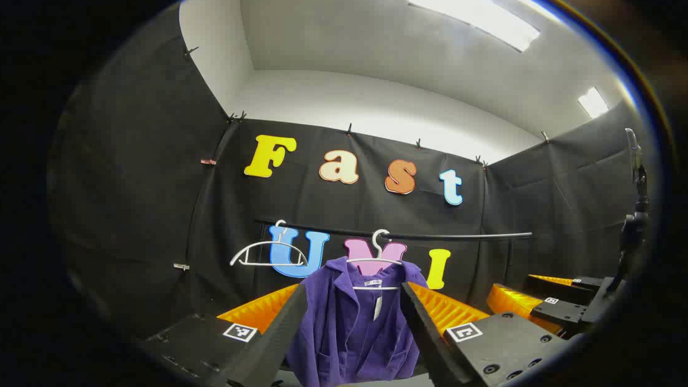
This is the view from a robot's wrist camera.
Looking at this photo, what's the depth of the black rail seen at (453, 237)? 17 in
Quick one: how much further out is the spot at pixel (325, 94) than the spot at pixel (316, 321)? 57 in
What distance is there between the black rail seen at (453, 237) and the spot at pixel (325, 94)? 79 in
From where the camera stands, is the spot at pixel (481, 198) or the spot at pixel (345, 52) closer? the spot at pixel (481, 198)
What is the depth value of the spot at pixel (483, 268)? 38 in
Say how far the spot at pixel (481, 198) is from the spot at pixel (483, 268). 22 in
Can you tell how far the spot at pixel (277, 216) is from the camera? 41 in
